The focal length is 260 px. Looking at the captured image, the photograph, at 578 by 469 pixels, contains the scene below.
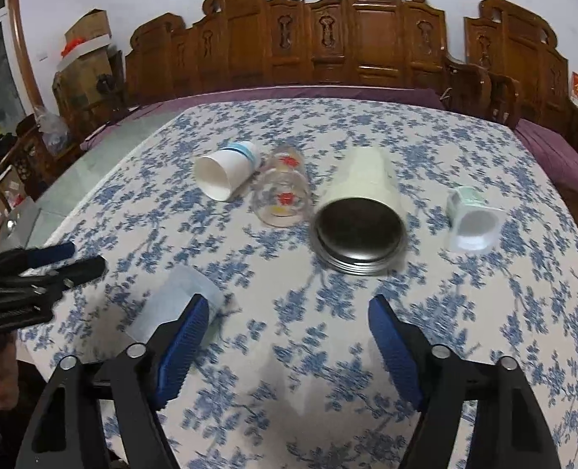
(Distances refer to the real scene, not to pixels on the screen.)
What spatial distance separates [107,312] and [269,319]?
0.664 feet

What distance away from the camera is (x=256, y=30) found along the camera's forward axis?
1.073 meters

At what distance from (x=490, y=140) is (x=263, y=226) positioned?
536 millimetres

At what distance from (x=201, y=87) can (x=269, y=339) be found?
1.603 metres

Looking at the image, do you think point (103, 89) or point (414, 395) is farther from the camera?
point (103, 89)

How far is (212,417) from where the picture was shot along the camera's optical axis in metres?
0.167

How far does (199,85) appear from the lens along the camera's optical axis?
1350 millimetres

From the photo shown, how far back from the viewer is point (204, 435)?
156 mm

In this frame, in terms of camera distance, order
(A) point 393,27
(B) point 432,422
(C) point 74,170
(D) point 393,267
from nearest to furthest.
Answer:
(B) point 432,422, (D) point 393,267, (C) point 74,170, (A) point 393,27

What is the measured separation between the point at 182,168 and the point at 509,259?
0.540m

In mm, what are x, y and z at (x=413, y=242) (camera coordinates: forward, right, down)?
(269, 140, 9)

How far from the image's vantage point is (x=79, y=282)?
5.37 inches

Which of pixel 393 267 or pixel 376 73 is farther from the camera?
pixel 376 73

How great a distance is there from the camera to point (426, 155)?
1.286 ft

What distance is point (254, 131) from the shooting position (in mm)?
518

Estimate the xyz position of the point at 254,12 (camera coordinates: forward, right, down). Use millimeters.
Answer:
(1010, -189, -1208)

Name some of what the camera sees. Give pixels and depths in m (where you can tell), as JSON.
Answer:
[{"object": "large cream steel-lined cup", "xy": [360, 218], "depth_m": 0.249}, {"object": "small white cup", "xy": [473, 218], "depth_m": 0.221}, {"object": "white paper cup", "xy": [227, 170], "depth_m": 0.321}, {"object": "printed glass", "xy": [284, 193]}]

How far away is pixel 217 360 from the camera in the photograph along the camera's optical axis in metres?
0.205
